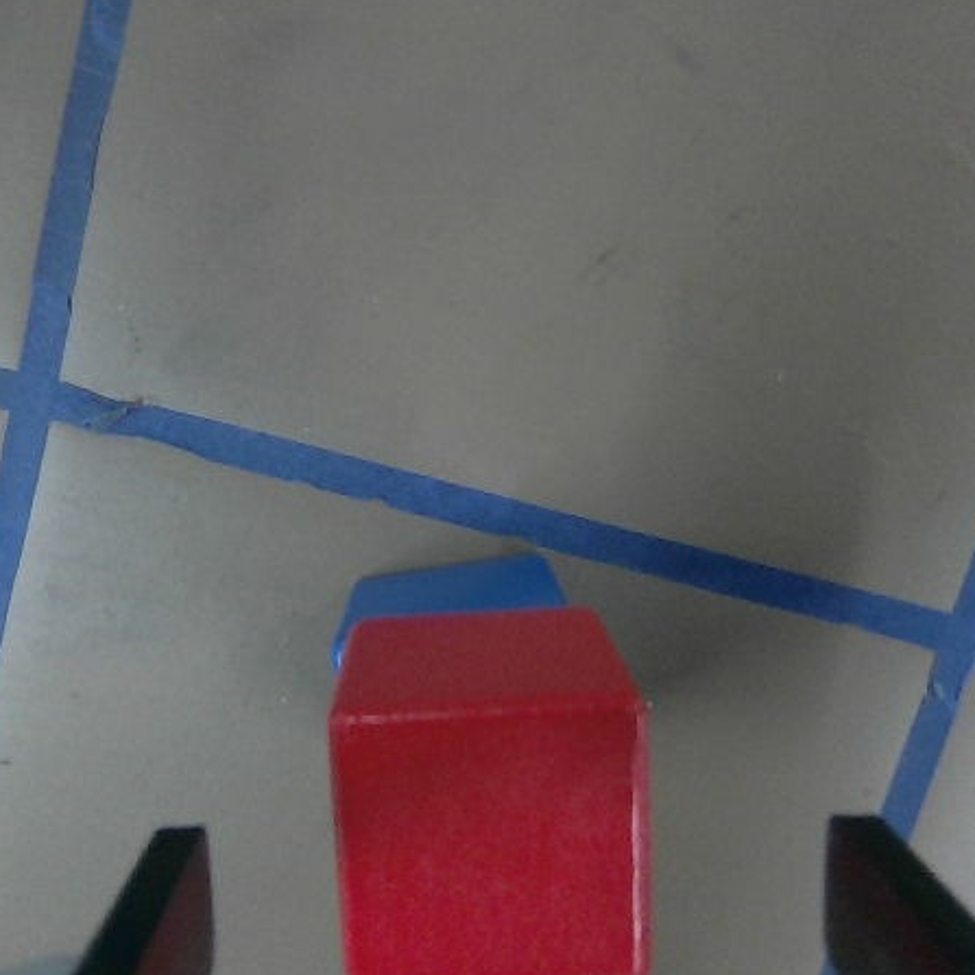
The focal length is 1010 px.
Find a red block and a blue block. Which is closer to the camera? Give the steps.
Red block: pixel (487, 729), depth ≈ 15.3 cm
Blue block: pixel (498, 585), depth ≈ 22.6 cm
Comparison: 15.3 < 22.6
Answer: red block
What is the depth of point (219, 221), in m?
0.235
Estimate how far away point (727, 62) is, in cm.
22.9
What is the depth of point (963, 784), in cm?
25.8
